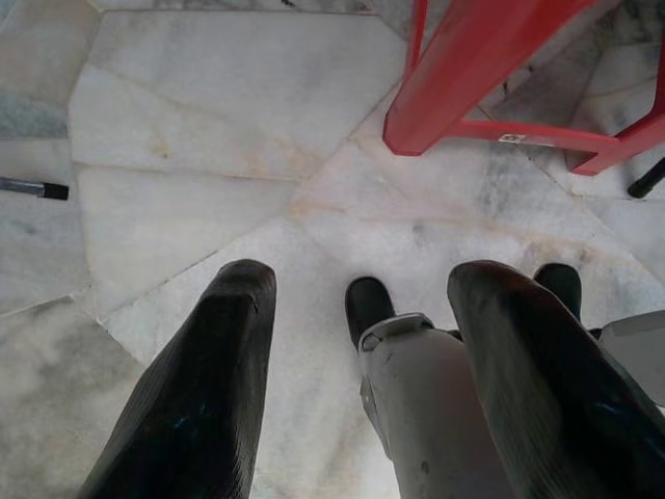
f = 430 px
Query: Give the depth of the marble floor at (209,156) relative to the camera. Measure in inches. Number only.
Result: 25.4
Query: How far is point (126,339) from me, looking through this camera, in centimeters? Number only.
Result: 64.1
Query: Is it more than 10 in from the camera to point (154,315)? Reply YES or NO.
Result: YES.
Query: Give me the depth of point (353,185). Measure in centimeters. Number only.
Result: 64.4
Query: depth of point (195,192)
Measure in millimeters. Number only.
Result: 644
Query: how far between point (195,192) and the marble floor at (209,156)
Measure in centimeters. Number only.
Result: 5.9
